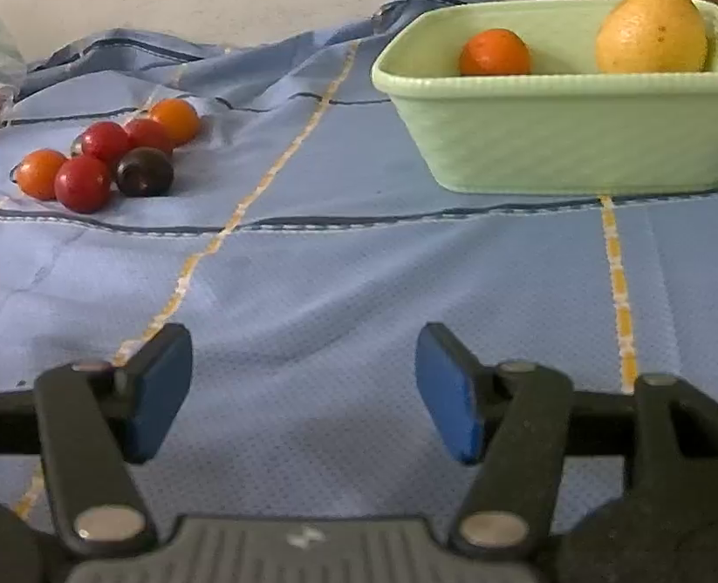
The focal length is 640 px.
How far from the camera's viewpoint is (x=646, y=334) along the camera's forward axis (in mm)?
177

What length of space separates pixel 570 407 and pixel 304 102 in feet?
1.094

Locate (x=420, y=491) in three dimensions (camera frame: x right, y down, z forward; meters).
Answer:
(0.015, 0.047, 0.148)

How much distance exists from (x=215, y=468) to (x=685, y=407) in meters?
0.118

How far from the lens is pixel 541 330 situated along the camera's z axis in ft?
0.615

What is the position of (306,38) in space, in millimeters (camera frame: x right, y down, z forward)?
(-40, -197, 480)

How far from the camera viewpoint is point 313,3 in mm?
475

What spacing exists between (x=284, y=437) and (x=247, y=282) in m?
0.077

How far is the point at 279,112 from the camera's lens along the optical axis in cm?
38.1

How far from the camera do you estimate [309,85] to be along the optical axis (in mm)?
409

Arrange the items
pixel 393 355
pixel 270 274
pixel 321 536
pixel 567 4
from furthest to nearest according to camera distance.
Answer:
pixel 567 4 → pixel 270 274 → pixel 393 355 → pixel 321 536

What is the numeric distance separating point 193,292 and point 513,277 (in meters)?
0.112

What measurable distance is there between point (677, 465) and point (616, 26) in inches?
10.92

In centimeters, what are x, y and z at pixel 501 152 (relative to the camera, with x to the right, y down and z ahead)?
(5.5, -5.2, 24.0)

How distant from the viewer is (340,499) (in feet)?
0.491

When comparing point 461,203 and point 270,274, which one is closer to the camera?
point 270,274

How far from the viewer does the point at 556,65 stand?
350 mm

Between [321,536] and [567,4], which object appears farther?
[567,4]

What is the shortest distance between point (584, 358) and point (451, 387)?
8.7 centimetres

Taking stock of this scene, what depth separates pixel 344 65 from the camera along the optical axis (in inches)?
17.38

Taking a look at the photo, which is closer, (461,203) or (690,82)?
(690,82)

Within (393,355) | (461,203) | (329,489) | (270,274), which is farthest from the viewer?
(461,203)

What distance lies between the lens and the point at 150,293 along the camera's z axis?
233mm
